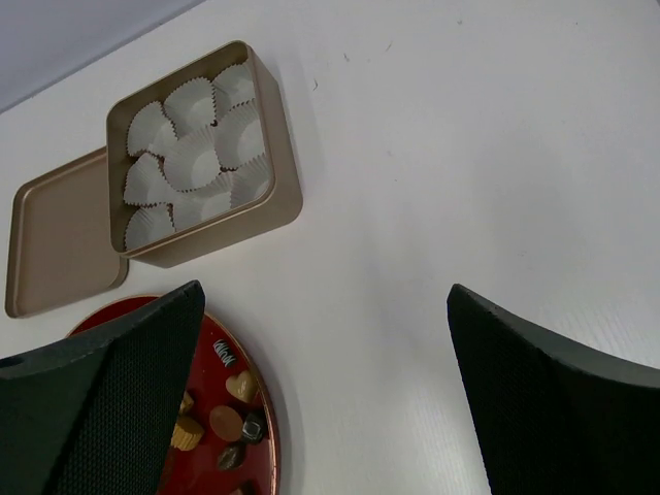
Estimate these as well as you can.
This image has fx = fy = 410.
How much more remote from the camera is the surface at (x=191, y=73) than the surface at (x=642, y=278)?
About 15.1 centimeters
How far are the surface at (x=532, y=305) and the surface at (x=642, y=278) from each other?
About 7.4 centimeters
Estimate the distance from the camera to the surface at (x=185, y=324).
About 13.3 centimeters
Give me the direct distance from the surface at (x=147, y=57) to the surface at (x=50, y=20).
About 13.1 centimeters
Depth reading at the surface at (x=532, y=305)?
About 30.1 centimeters
